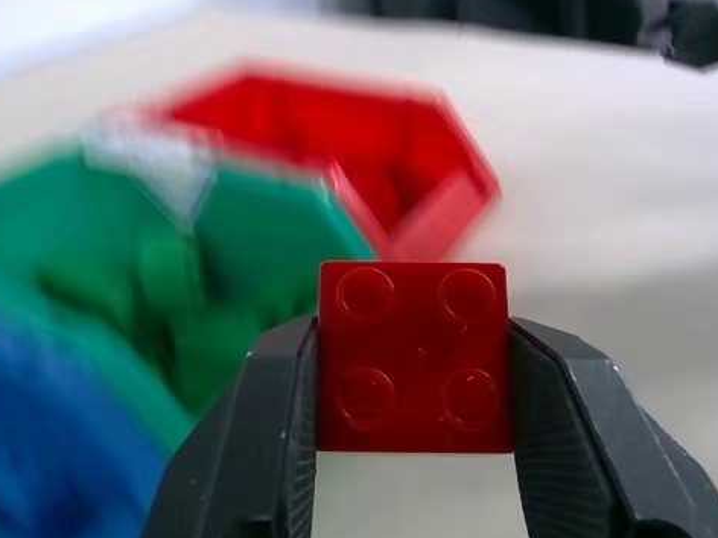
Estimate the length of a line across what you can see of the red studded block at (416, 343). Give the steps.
Actual span ≈ 3.1 cm
Edges: (416, 262), (416, 452)
Apparent span = 452 - 262 = 190 px
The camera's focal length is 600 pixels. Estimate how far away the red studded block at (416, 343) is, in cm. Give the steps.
Depth = focal length · actual span / apparent span = 600 · 3.1 / 190 = 9.8 cm
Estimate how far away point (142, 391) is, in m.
0.162
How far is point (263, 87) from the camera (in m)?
0.377
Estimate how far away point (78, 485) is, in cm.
16.9
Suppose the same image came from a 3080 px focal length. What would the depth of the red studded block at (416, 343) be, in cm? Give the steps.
Depth = focal length · actual span / apparent span = 3080 · 3.1 / 190 = 50.3 cm
